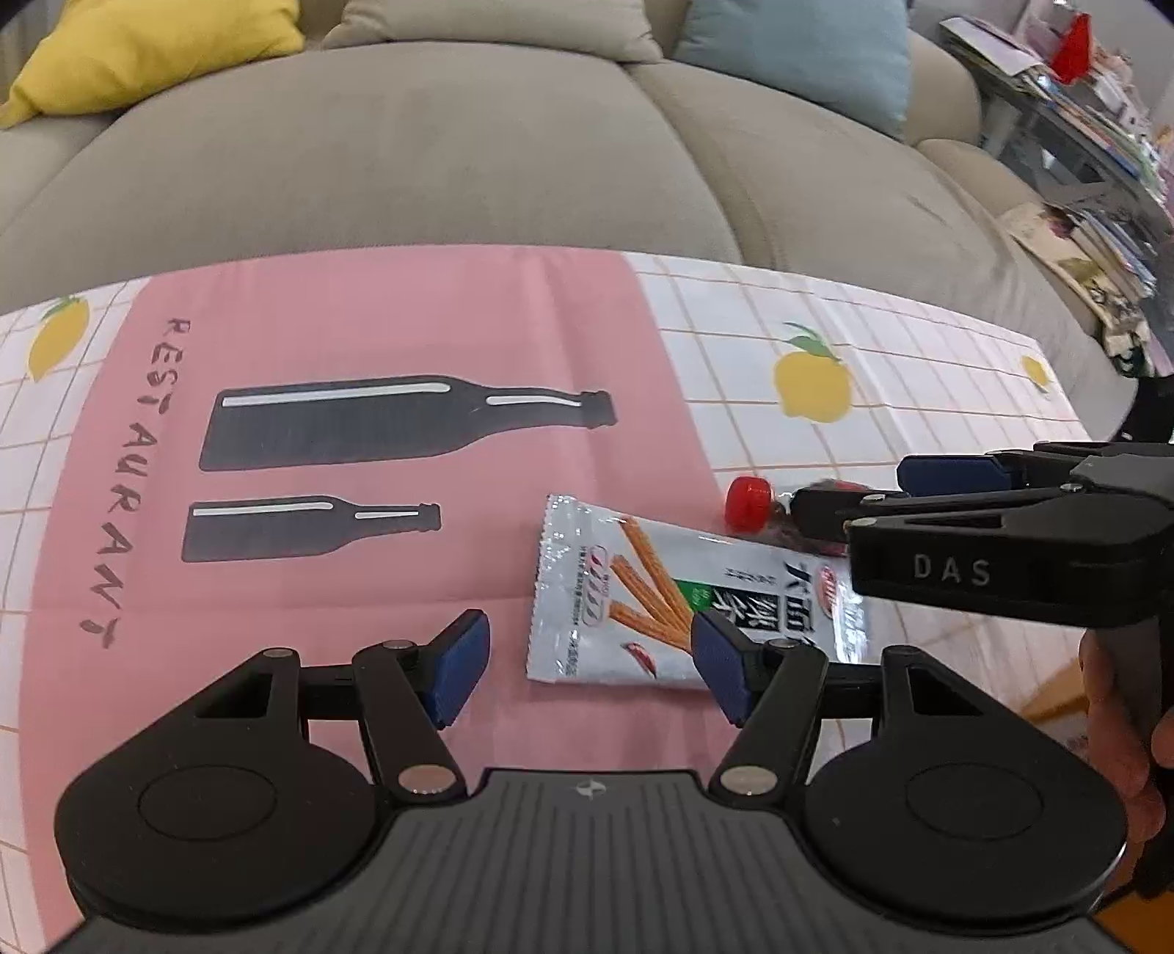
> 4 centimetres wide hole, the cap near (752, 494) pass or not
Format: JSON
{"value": true}
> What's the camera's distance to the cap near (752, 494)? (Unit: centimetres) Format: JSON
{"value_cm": 19.3}
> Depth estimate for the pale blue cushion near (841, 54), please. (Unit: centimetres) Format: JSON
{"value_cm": 60.7}
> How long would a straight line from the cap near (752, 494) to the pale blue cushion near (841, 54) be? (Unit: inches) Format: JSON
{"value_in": 35.1}
